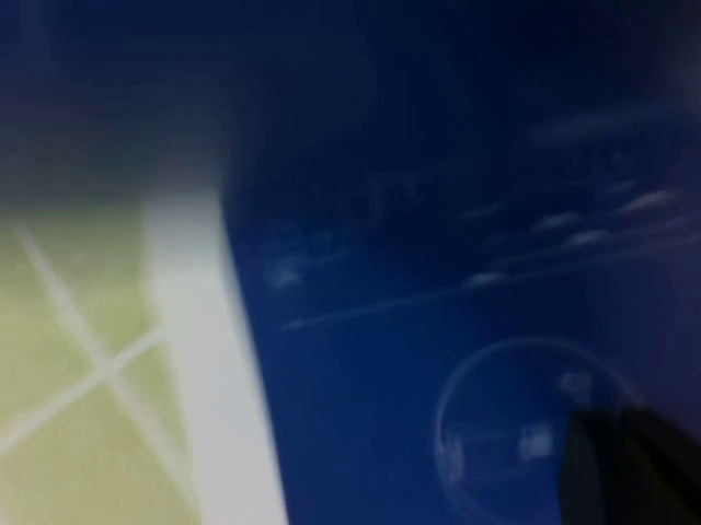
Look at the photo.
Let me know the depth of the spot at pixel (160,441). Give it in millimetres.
Approximately 138 millimetres.
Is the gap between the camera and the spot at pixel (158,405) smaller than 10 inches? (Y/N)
Y.
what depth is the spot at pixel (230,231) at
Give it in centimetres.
Approximately 13.8 centimetres.
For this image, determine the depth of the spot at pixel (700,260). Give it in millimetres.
Approximately 126 millimetres.
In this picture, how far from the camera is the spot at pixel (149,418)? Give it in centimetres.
Approximately 13.9 centimetres.
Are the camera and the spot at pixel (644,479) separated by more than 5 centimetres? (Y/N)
Y.
